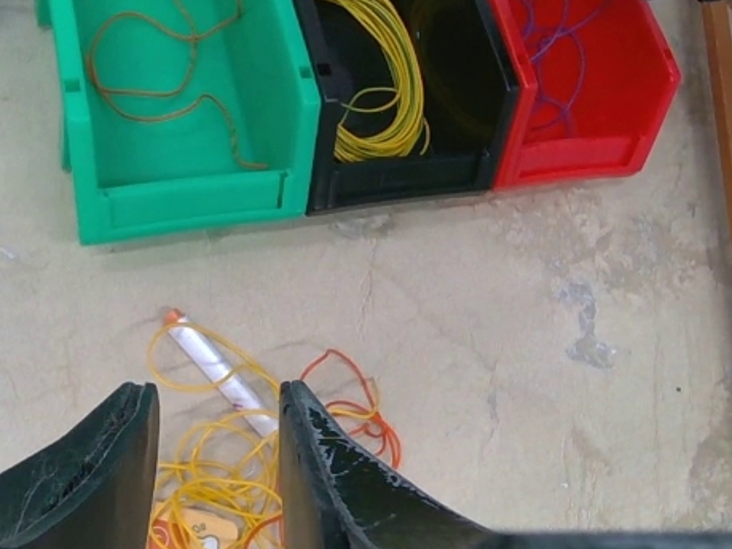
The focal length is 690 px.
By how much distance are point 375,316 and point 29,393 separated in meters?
0.194

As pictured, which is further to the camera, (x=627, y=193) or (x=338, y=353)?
(x=627, y=193)

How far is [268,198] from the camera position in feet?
1.159

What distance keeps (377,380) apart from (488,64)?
188 millimetres

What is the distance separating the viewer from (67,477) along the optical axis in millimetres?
84

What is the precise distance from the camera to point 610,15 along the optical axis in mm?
471

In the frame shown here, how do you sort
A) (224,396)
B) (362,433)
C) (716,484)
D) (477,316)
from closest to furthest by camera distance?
(224,396)
(362,433)
(477,316)
(716,484)

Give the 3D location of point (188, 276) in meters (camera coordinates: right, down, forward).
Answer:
(-0.096, 0.001, 0.363)

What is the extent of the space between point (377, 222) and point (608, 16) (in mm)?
205

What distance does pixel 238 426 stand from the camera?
1.146 ft

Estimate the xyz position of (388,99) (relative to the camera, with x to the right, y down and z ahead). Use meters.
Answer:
(0.013, -0.112, 0.448)

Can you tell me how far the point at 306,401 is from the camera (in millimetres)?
125

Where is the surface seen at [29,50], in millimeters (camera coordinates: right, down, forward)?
(-189, -127, 361)

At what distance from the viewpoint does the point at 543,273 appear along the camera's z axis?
1.522 feet

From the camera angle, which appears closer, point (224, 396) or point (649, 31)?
point (224, 396)

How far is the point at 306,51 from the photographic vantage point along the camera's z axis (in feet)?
1.115

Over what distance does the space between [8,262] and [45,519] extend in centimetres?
29.5

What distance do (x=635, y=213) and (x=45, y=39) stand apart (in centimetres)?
40.5

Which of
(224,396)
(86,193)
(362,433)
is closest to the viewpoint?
(86,193)

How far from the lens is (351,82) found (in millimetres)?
442

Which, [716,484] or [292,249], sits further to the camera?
[716,484]

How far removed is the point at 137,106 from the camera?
0.374 metres

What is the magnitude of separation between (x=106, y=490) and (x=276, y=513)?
10.74 inches
